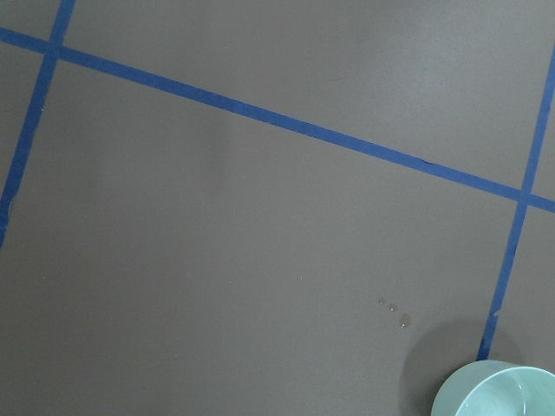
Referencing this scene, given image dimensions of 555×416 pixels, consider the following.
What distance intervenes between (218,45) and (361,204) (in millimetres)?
170

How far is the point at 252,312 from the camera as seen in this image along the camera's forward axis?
1.050ft

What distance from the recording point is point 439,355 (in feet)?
1.118

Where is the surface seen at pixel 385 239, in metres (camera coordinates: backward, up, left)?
(-0.334, -0.025, -0.089)

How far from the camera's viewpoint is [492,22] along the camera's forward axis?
0.343 metres

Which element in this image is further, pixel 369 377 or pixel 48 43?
pixel 369 377

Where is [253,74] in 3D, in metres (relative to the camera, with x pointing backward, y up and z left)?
(-0.317, 0.106, 0.019)

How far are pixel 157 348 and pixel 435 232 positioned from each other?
0.802ft

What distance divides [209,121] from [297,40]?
0.315 feet

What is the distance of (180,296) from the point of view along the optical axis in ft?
1.025

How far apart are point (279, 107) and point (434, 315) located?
21.6 cm

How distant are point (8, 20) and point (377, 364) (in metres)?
0.390

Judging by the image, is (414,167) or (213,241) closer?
(213,241)

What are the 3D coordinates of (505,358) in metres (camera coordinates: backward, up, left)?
(-0.349, -0.129, -0.198)

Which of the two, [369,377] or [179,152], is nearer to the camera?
[179,152]

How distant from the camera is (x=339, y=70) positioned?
326mm

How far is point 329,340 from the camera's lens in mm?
328

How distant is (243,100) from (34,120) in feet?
0.511

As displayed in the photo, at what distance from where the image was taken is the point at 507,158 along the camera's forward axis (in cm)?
34.7

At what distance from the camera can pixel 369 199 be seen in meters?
0.331

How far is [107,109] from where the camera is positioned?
304 millimetres
